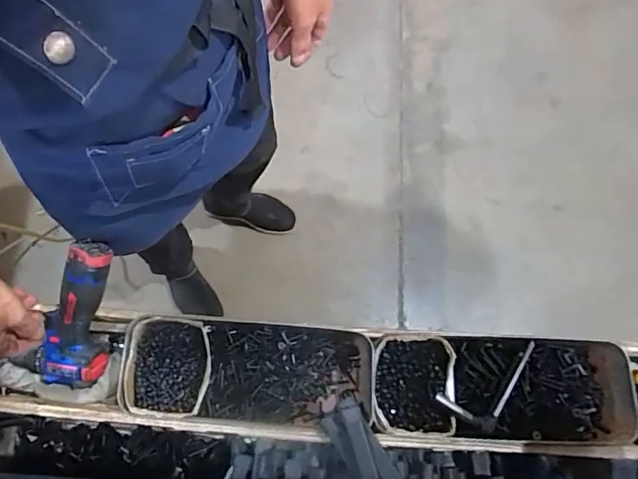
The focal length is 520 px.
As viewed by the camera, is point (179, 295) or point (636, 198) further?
point (636, 198)

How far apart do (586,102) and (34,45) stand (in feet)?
5.669

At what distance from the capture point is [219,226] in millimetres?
1347

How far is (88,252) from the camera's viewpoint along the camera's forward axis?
611 mm

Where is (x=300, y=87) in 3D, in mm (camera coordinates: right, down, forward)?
(-60, -422, 1475)

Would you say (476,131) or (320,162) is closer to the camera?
(320,162)

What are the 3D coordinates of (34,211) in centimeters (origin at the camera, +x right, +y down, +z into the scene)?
(-77.6, -7.7, 131.1)

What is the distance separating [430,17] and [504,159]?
1.553 ft

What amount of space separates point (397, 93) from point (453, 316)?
0.653m

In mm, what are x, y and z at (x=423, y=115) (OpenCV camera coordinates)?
(280, -341, 1521)

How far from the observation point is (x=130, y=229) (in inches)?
26.66

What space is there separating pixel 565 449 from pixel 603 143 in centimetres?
123.9

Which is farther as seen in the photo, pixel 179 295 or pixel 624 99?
pixel 624 99

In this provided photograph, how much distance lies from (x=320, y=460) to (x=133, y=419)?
0.790 feet

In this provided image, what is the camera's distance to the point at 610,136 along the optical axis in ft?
5.414

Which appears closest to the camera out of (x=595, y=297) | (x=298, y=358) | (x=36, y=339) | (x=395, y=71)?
(x=36, y=339)

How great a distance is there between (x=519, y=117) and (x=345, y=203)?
0.625m

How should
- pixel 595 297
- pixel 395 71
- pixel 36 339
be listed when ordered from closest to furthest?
pixel 36 339 < pixel 595 297 < pixel 395 71

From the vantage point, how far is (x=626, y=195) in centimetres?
159.7

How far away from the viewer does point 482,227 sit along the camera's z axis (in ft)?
4.892

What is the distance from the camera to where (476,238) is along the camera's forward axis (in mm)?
1475

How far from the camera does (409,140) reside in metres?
1.516

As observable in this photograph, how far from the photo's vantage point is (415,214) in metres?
1.460
